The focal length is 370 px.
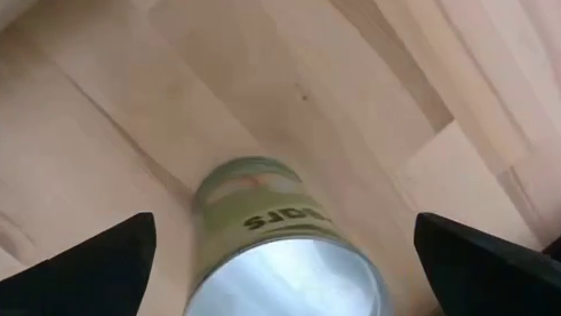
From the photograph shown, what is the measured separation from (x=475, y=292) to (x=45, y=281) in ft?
0.290

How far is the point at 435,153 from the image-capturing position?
0.738 feet

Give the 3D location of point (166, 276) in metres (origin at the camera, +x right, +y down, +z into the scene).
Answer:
(-0.066, 0.068, 0.208)

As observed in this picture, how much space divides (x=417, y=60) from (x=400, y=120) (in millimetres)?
34

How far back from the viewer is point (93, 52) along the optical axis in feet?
0.584

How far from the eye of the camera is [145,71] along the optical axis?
18.5cm

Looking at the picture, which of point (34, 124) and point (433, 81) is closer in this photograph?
point (34, 124)

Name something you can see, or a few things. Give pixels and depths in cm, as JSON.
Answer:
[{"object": "greenish can", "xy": [286, 297], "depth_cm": 12.1}]

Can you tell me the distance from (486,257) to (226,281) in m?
0.073

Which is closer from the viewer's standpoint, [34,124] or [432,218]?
[432,218]

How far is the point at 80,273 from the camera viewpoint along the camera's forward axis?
0.217 ft

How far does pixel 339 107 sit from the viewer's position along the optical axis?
0.208 metres

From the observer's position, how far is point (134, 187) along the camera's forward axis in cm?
19.5

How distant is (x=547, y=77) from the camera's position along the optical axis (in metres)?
0.229

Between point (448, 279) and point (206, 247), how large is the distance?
80 millimetres

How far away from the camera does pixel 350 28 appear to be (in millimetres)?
200

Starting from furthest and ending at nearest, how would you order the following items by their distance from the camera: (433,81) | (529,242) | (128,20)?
(529,242) > (433,81) > (128,20)

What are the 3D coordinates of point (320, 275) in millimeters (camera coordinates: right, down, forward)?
(13, 39, 122)
